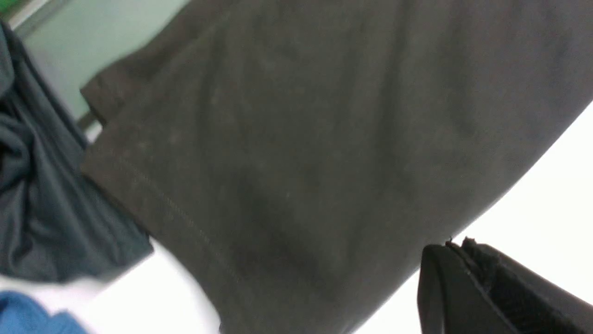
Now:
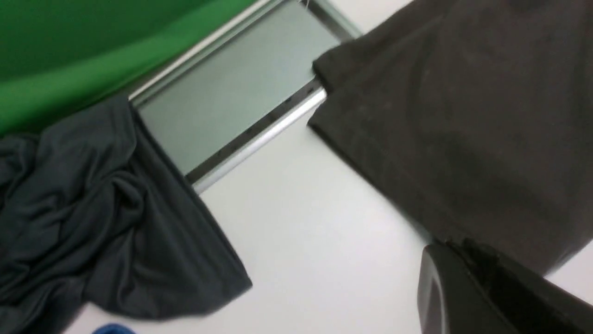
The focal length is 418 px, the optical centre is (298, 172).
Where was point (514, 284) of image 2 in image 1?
on the gripper
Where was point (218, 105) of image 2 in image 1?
[118, 29]
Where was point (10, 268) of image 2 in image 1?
out of view
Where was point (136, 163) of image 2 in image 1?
[19, 102]
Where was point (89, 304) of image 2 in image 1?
out of view
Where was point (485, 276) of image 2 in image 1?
on the gripper
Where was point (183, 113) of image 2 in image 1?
[76, 40]
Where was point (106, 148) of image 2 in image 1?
out of view
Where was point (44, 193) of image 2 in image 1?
out of view
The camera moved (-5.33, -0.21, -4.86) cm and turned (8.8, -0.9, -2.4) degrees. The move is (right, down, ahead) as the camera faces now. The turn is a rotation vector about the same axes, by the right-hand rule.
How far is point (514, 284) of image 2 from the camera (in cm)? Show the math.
Match in image 1: it moves with the camera, so can't triangulate
Estimated depth ≈ 9.5 cm
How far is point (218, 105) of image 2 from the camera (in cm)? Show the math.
Match in image 1: (118, 29)
Lens distortion: small
With the camera's turn undone = (118, 29) rotated by (-8.8, 0.9, 2.4) degrees = (137, 91)
Disparity in x = 137 − 218 = -81 px
Pixels from centre = 137 − 298 = -161 px
Depth = (focal length × move right − pixels from centre × move ahead) ÷ disparity = (418 × (-5.33) − (-161) × (-4.86)) ÷ (-81) = (-2227.94 − 782.46) ÷ (-81) = -3010.4 ÷ (-81) = 37.2 cm
